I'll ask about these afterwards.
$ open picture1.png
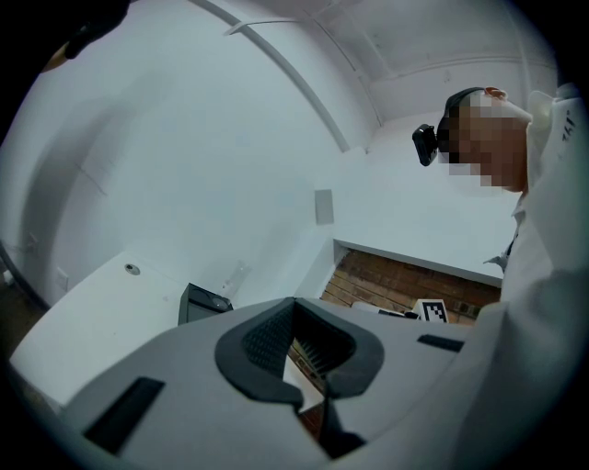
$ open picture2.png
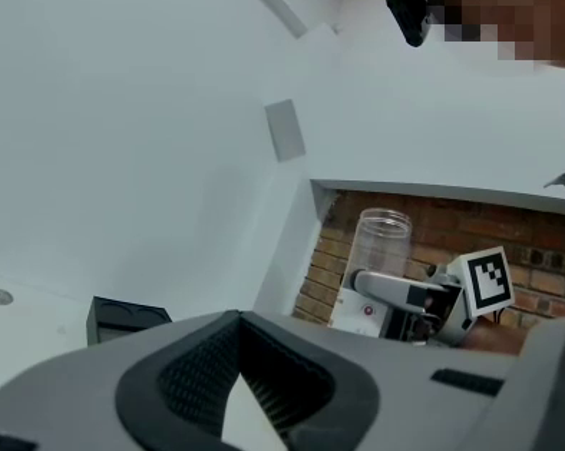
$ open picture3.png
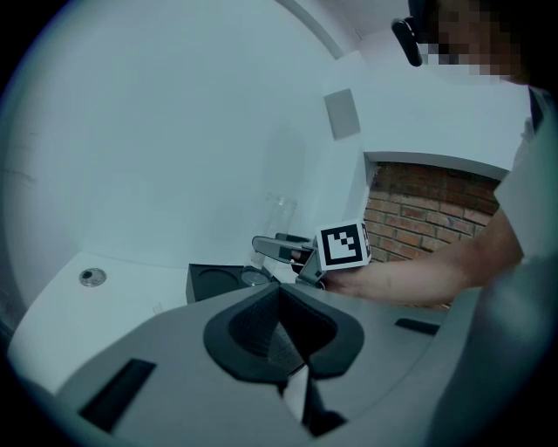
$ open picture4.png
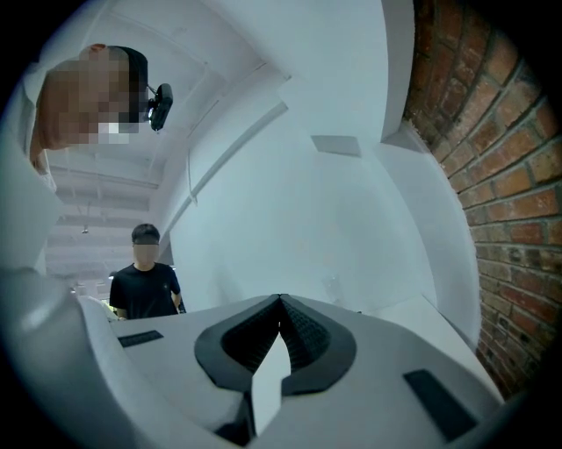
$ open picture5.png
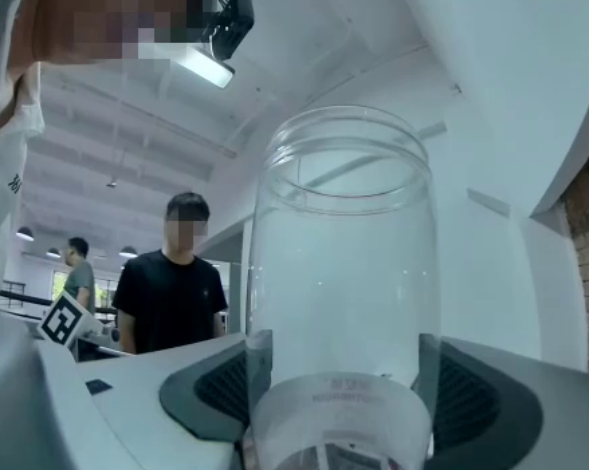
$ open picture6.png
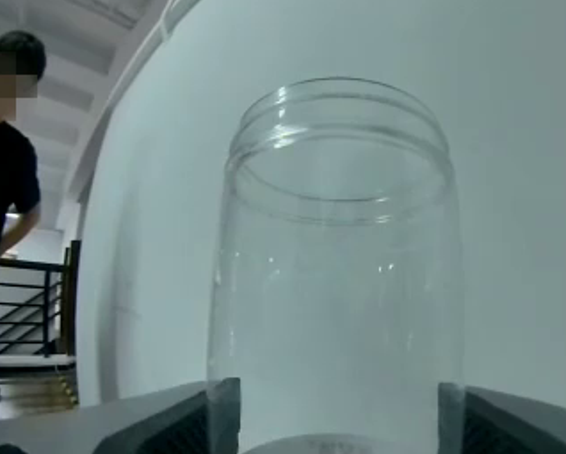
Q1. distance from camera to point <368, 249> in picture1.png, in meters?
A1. 0.695 m

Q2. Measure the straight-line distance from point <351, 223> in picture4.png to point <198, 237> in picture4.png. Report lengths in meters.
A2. 1.346 m

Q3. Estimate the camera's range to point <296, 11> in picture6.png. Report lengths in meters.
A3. 0.415 m

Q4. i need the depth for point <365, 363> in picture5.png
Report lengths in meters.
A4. 0.065 m

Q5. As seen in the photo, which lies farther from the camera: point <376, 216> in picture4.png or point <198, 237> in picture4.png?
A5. Point <198, 237> in picture4.png

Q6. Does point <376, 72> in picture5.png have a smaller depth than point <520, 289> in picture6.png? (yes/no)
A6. No

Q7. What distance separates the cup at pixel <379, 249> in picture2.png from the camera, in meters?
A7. 0.249 m

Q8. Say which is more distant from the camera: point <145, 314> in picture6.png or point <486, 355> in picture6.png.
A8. Point <145, 314> in picture6.png

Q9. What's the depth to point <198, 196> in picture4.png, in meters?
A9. 1.250 m

